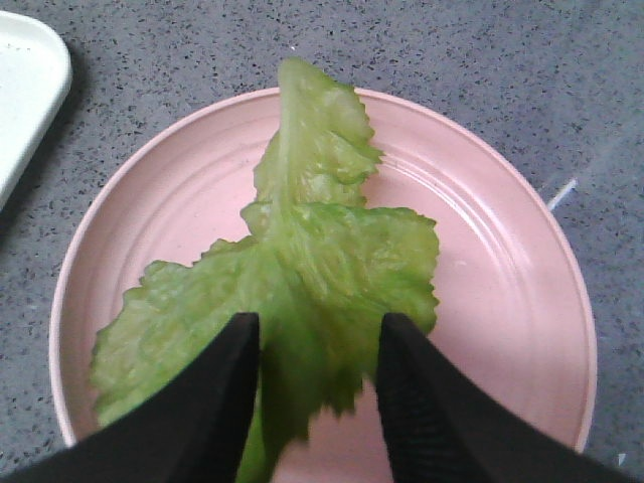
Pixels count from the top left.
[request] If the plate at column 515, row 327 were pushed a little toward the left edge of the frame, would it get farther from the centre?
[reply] no
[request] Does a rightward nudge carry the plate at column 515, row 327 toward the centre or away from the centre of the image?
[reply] away from the centre
